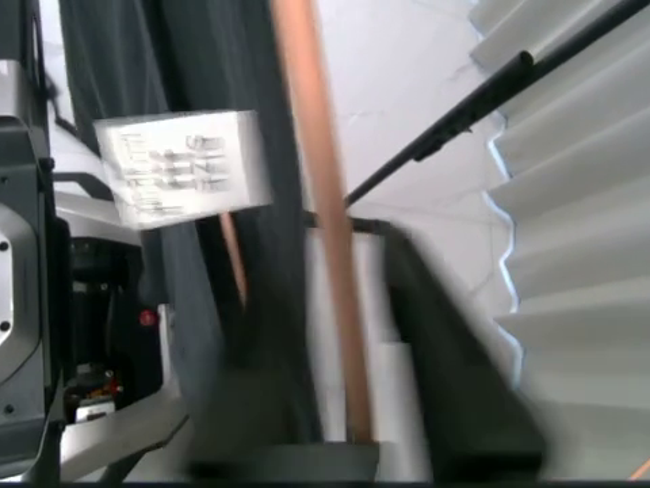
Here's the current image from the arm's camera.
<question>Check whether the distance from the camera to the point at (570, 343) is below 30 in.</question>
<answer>no</answer>
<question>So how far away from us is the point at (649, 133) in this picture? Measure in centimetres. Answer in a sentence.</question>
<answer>From the lens, the point at (649, 133) is about 107.1 cm away.</answer>
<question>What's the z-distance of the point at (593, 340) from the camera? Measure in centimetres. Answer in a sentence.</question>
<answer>Measured from the camera, the point at (593, 340) is 115.1 cm away.</answer>
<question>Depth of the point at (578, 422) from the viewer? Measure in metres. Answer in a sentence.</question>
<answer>In camera coordinates, the point at (578, 422) has a depth of 1.145 m.</answer>
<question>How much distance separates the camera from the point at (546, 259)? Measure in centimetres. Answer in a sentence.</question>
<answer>The point at (546, 259) appears at a camera distance of 132.0 cm.</answer>
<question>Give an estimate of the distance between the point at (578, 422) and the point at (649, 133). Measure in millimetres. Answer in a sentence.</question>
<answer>The 3D distance between the point at (578, 422) and the point at (649, 133) comes to 730 mm.</answer>
